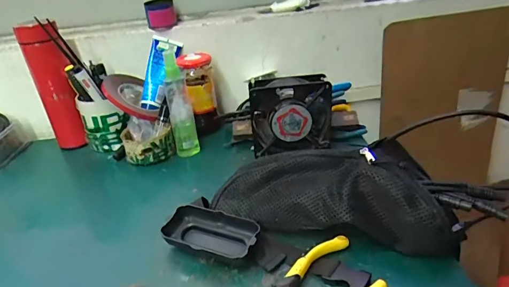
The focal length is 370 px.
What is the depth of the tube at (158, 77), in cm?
65.6
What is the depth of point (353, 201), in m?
0.38
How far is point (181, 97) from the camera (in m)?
0.58
